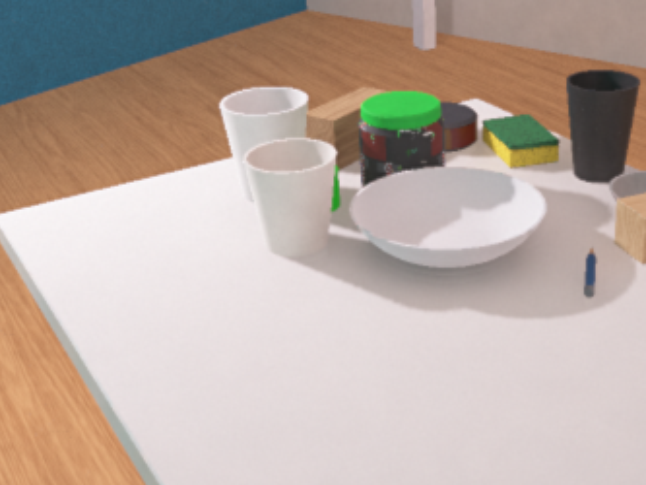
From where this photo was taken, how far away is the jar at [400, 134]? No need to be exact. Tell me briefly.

From the lens, the jar at [400, 134] is about 103 cm away.

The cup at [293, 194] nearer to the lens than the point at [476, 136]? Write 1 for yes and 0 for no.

1

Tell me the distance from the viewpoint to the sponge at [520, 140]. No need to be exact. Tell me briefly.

Looking through the camera, the sponge at [520, 140] is about 113 cm away.

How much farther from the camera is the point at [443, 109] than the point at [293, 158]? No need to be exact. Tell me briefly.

The point at [443, 109] sits deeper in the scene than the point at [293, 158], by 21 cm.

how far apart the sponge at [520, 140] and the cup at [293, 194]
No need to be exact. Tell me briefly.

The cup at [293, 194] lies at a distance from the sponge at [520, 140] of about 32 cm.

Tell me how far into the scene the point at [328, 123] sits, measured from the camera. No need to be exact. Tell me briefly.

From where the picture was taken, the point at [328, 123] is about 113 cm away.

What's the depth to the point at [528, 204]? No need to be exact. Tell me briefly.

The depth of the point at [528, 204] is 97 cm.

